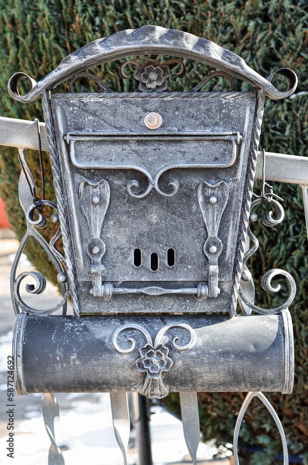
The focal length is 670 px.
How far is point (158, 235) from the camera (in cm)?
95.0
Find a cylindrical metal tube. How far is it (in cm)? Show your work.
Pixel: (190, 368)
Edge pixels: (13, 352), (292, 352)
Size in the image = 292 - 13 = 279 px
Physical size ≈ 40.1 cm
Depth = focal length · physical size / size in the image = 670 · 40.1 / 279 = 96.3 cm
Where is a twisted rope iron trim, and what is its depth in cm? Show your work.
Pixel: (248, 198)
Edge pixels: (231, 315), (261, 90)
Size in the image = √((261 - 231)² + (315 - 90)²) = 227 px
Physical size ≈ 31.8 cm
Depth = focal length · physical size / size in the image = 670 · 31.8 / 227 = 93.9 cm
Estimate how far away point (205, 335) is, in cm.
96.2
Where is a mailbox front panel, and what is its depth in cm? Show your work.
Pixel: (152, 197)
Edge pixels: (152, 98), (157, 310)
Size in the image = √((157 - 152)² + (310 - 98)²) = 212 px
Physical size ≈ 29.7 cm
Depth = focal length · physical size / size in the image = 670 · 29.7 / 212 = 93.9 cm
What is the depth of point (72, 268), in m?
0.966
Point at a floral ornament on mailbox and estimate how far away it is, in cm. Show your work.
Pixel: (152, 74)
Edge pixels: (119, 75), (185, 73)
Size in the image = √((185 - 119)² + (75 - 73)²) = 66 px
Physical size ≈ 9.2 cm
Depth = focal length · physical size / size in the image = 670 · 9.2 / 66 = 93.4 cm
